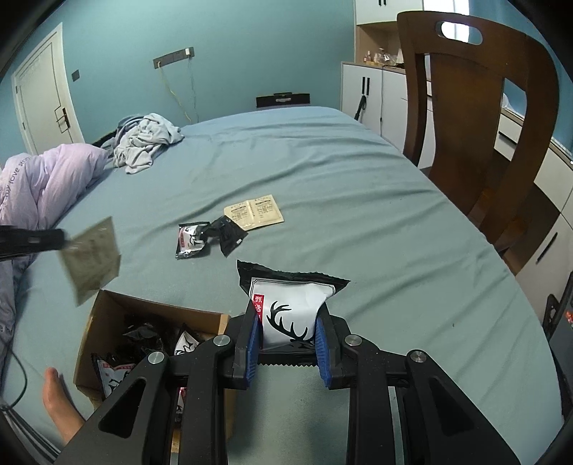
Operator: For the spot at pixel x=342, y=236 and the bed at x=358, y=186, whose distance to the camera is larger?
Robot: the bed at x=358, y=186
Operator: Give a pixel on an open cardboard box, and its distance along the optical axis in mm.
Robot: x=107, y=322, 189 mm
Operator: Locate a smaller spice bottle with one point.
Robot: I can't see the smaller spice bottle here.
